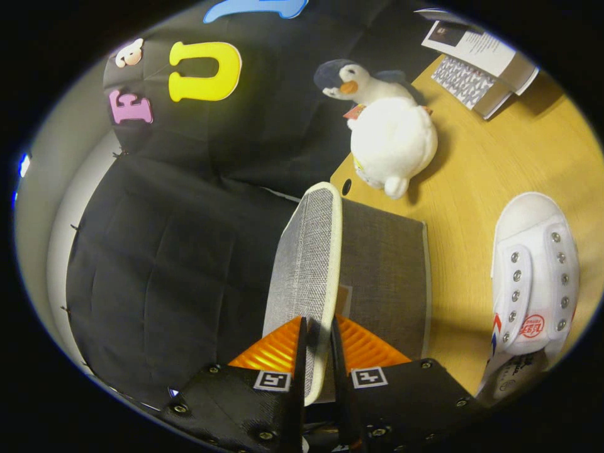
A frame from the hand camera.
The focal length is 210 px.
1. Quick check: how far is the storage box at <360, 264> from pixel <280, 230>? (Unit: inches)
33.7
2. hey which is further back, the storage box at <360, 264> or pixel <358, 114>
pixel <358, 114>
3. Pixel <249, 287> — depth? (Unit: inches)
35.0
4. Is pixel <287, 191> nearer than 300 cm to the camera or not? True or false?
true
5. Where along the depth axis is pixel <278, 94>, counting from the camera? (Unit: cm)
50.4
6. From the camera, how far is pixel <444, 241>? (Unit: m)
0.220
